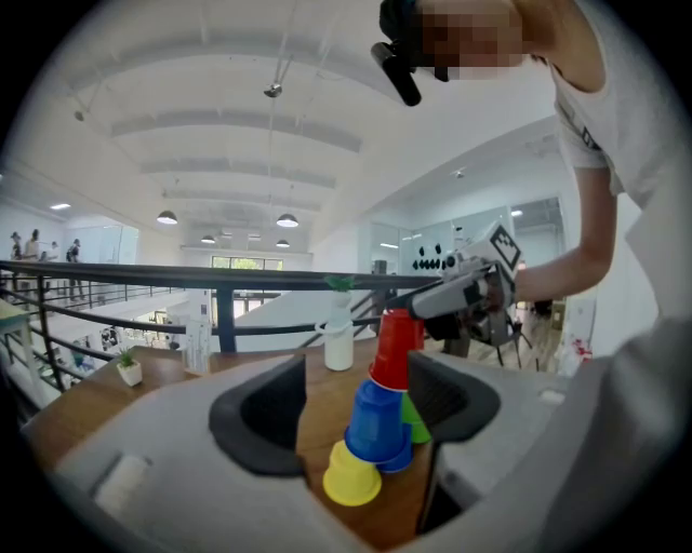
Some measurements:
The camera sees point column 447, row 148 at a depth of 1.3 meters.
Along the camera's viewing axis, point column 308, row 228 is 5.8 meters out.
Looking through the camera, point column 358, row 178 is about 3.2 meters away.
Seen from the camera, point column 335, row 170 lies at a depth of 3.8 meters.
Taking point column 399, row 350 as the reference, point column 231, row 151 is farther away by 2.5 meters.
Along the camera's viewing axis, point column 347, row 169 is 3.7 meters out.
